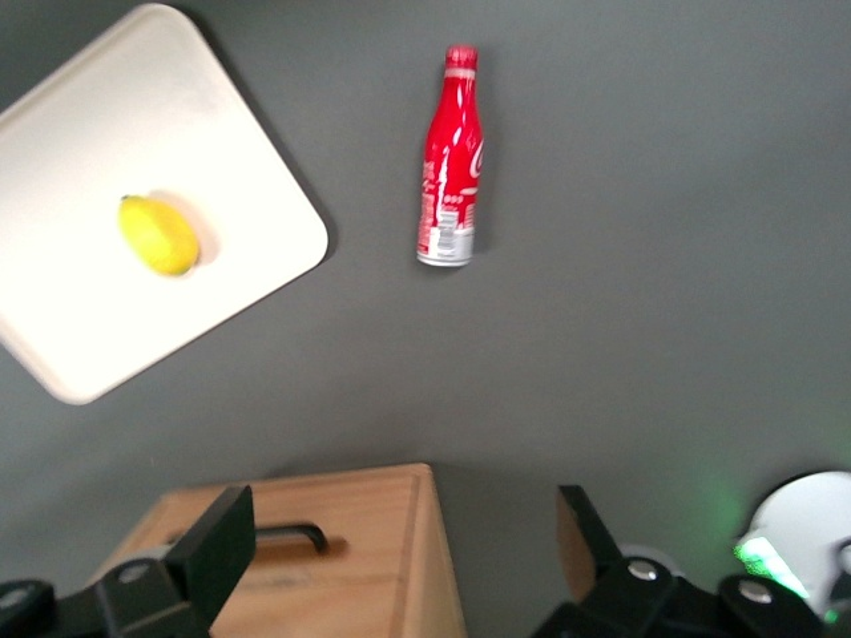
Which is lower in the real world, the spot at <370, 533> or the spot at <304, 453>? the spot at <304, 453>
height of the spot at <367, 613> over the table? around 198mm
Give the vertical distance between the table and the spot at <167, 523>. around 63mm
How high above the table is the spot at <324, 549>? around 128mm
